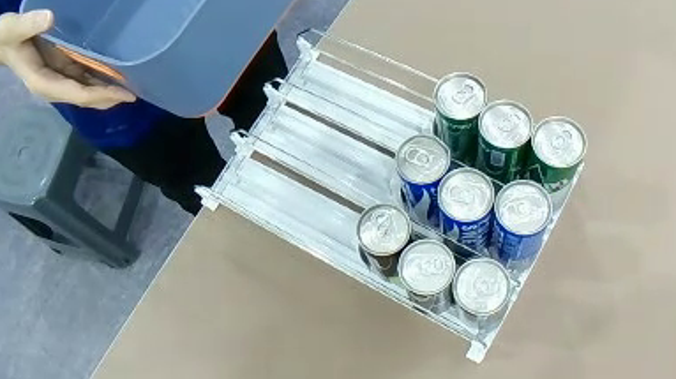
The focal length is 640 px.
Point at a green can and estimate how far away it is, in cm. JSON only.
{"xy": [503, 122], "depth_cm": 57.7}
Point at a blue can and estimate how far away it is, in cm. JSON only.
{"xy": [523, 210], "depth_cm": 54.7}
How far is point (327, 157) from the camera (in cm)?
75.3
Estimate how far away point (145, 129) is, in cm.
86.8
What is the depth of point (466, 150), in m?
0.639
